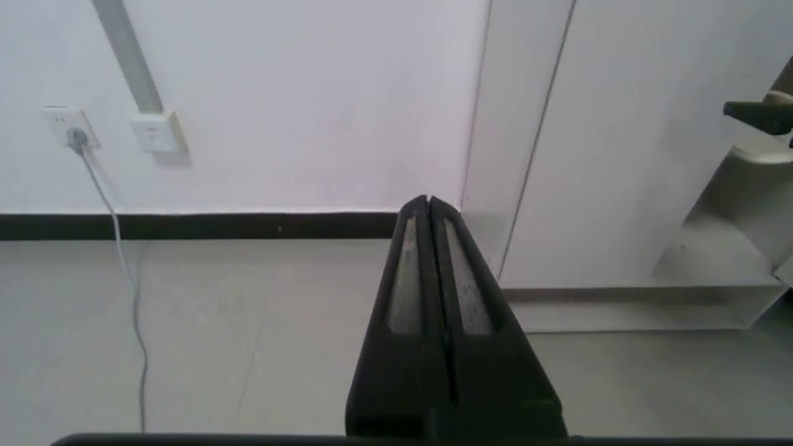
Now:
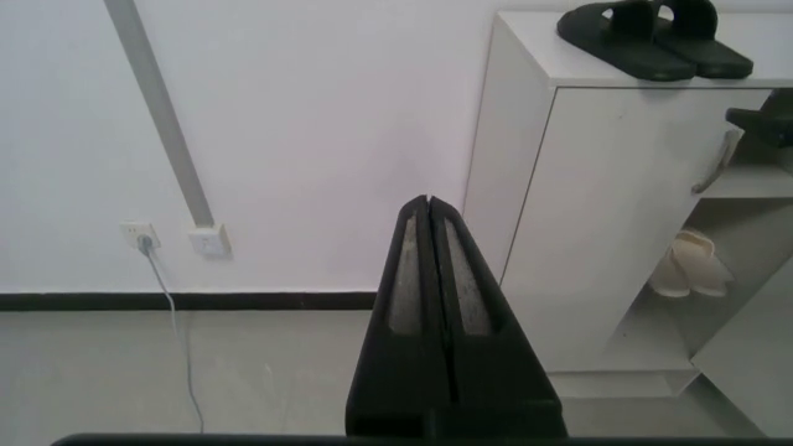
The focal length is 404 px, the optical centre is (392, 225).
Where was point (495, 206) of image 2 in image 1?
[528, 14]
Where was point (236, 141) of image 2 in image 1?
out of view
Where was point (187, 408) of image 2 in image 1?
[131, 348]
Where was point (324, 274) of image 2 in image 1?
[305, 186]
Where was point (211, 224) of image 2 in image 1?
[159, 110]
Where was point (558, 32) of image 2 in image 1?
out of view
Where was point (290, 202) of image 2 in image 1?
[258, 75]
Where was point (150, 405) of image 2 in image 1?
[83, 345]
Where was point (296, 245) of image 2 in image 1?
[269, 143]
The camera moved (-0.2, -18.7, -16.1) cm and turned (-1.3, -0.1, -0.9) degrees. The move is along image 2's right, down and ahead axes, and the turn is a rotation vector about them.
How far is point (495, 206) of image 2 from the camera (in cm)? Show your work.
Same point in image 1: (528, 14)
Lens distortion: small
With the camera's turn undone = (528, 14) rotated by (1.3, 0.1, 0.9) degrees = (534, 4)
Parallax in y = 4 − 206 = -202 px
Pixels from centre = 4 − 225 = -221 px
Depth = (focal length × move down − pixels from centre × move ahead) ÷ parallax = (404 × (-18.7) − (-221) × (-16.1)) ÷ (-202) = (-7554.8 − 3558.1) ÷ (-202) = -11112.9 ÷ (-202) = 55.0 cm
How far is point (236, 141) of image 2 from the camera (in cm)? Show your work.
Same point in image 1: out of view, so can't triangulate
Estimated depth ≈ 64.4 cm
